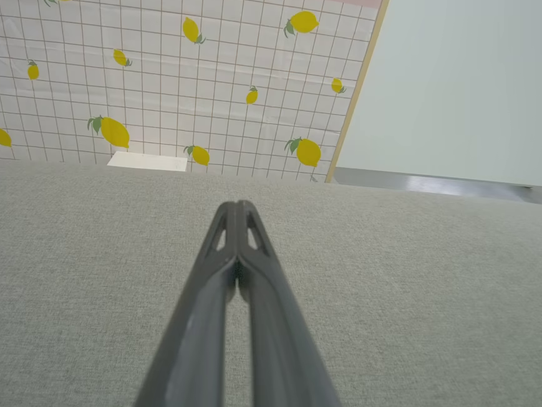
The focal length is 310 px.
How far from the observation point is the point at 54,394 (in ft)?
0.53

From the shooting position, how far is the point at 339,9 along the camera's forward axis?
2.503 ft

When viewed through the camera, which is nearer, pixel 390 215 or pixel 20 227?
pixel 20 227

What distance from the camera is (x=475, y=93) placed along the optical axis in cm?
113.1

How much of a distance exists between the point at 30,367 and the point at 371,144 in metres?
1.18

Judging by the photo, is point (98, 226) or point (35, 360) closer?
point (35, 360)

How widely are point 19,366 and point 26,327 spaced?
2.8 cm

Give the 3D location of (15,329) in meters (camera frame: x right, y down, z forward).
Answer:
(-0.174, 0.088, 0.184)

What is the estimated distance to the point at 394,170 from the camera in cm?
126.2

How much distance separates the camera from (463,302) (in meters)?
0.30

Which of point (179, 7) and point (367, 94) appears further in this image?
point (367, 94)

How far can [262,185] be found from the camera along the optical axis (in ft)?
1.40

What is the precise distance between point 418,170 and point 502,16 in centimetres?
55.4

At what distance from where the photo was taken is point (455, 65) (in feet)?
3.48

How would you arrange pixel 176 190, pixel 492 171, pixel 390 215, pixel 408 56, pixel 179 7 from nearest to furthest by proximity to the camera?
pixel 176 190 → pixel 390 215 → pixel 179 7 → pixel 408 56 → pixel 492 171

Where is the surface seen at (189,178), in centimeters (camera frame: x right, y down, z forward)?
(-11.1, -3.4, 40.2)

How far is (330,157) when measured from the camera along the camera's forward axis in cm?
99.7

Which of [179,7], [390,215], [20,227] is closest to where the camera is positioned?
[20,227]

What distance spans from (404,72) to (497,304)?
0.93 metres

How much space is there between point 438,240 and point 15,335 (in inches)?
16.41

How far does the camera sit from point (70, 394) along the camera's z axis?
0.16m

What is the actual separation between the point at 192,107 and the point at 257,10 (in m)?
0.30

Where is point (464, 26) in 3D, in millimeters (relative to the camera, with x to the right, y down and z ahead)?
(600, -551, 989)
